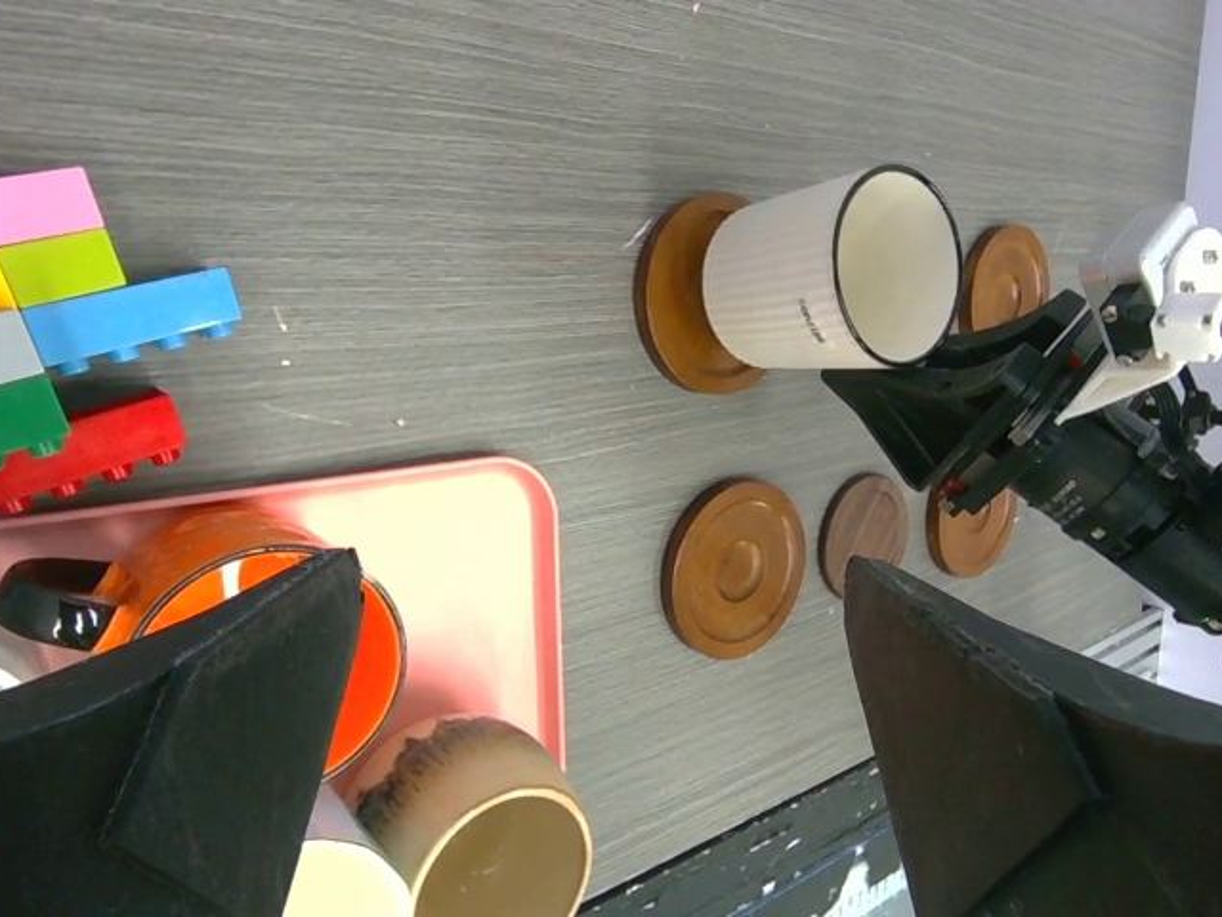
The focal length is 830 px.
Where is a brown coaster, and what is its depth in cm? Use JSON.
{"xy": [734, 558], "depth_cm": 49.6}
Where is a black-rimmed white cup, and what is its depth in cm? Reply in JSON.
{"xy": [835, 258], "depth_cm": 34.5}
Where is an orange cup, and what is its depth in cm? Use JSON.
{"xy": [75, 602], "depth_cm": 23.9}
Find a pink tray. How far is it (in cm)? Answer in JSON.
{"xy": [447, 526], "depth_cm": 38.7}
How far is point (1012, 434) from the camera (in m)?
0.334
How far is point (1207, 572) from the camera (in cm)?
32.7
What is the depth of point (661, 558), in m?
0.470
